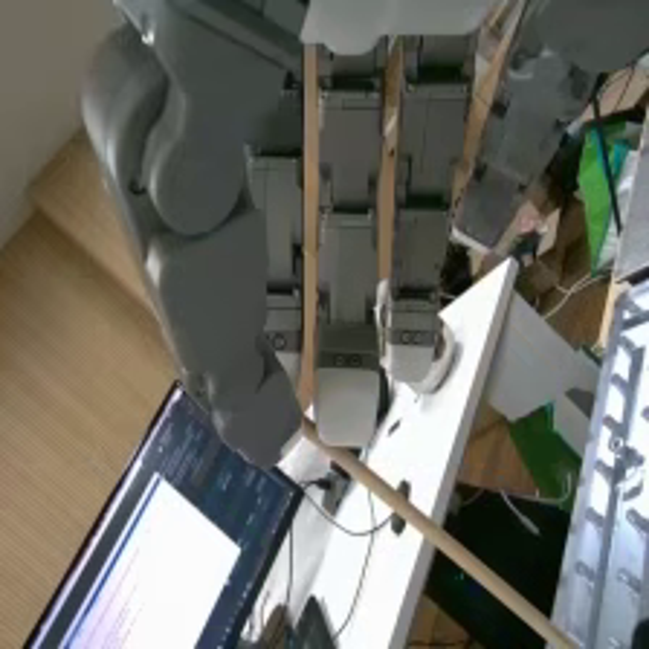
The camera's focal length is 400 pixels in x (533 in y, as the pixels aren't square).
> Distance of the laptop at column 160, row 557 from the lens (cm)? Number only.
75.7
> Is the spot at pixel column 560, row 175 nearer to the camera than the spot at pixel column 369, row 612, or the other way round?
spot at pixel column 369, row 612
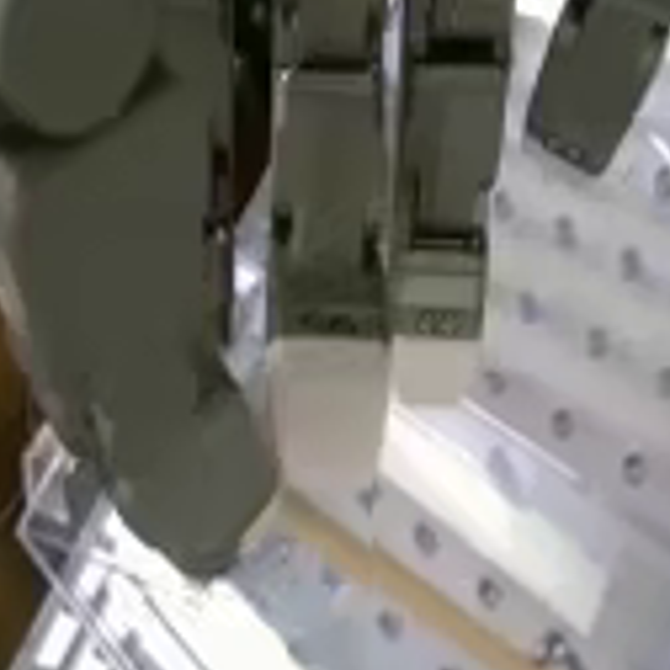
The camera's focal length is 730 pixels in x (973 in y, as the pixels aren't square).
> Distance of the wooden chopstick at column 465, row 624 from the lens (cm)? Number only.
24.3
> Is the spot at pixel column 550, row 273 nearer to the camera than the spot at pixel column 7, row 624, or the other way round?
spot at pixel column 550, row 273
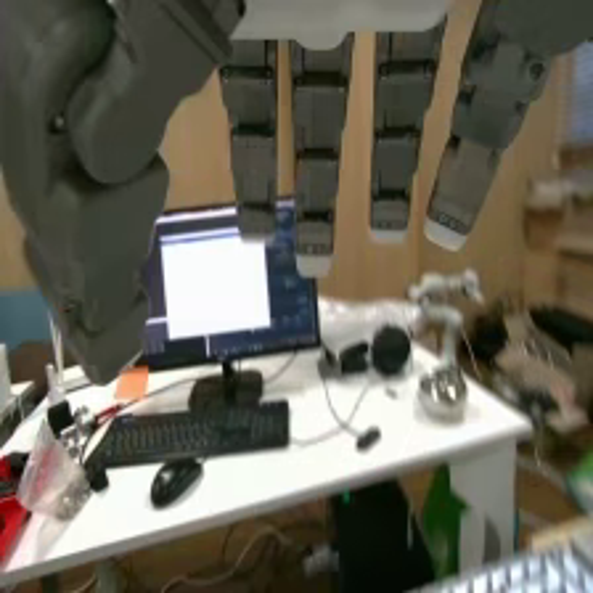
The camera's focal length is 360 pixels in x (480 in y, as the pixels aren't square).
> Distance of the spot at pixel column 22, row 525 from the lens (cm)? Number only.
64.9
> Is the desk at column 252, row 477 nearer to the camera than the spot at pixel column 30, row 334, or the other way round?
desk at column 252, row 477
